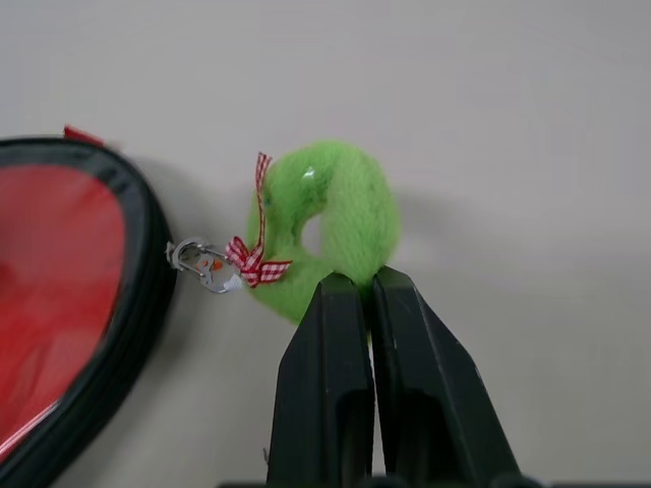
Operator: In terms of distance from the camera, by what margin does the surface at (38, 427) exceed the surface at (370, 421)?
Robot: Approximately 83 millimeters
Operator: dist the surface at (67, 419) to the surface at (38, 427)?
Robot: Approximately 10 millimeters
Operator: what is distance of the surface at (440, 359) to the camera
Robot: Approximately 65 millimeters
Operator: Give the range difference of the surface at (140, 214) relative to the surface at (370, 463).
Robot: Approximately 120 millimeters
